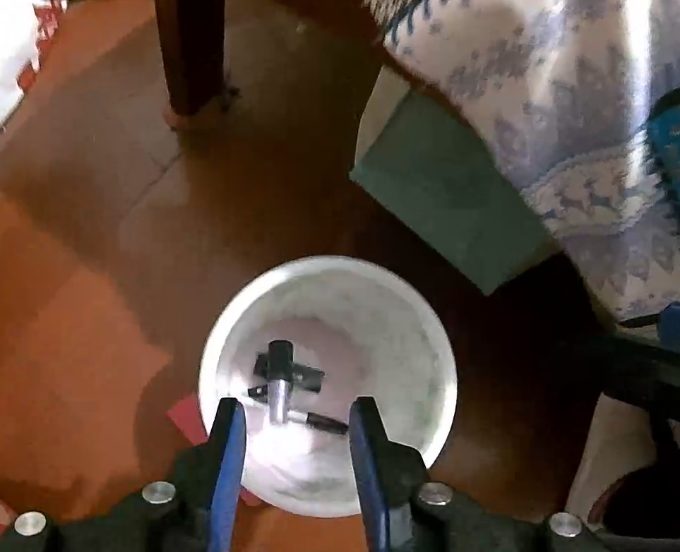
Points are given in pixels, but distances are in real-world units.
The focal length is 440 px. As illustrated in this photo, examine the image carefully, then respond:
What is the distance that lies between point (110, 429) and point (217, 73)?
43.5cm

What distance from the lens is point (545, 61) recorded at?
154 mm

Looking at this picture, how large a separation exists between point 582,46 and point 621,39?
0.063 ft

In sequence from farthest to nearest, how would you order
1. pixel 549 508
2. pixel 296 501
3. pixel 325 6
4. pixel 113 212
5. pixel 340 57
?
1. pixel 340 57
2. pixel 549 508
3. pixel 113 212
4. pixel 296 501
5. pixel 325 6

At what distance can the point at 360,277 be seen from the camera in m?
0.317

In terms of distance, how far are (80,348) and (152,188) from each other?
21.1 cm

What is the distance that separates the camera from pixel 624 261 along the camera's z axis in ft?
0.689

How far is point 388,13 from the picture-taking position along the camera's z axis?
0.569 feet

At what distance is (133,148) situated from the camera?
1.617 feet

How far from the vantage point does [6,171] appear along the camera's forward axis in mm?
442

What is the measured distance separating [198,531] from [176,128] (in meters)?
0.540

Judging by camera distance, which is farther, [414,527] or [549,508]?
[549,508]

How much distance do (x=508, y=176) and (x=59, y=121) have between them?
1.838ft

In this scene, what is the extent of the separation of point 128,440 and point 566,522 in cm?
46.6

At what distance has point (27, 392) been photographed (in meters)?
0.393

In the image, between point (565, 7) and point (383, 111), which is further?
point (383, 111)

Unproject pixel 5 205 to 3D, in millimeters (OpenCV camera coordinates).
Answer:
(-427, -100, 432)

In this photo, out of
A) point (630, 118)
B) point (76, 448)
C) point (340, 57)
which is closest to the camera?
point (630, 118)

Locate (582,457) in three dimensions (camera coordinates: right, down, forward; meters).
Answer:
(0.376, 0.266, 0.543)

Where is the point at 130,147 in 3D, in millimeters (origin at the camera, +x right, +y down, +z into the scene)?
(-263, -169, 493)

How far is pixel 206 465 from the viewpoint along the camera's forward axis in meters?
0.085

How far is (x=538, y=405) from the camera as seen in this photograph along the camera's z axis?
0.542 metres

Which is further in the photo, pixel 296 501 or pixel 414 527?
pixel 296 501
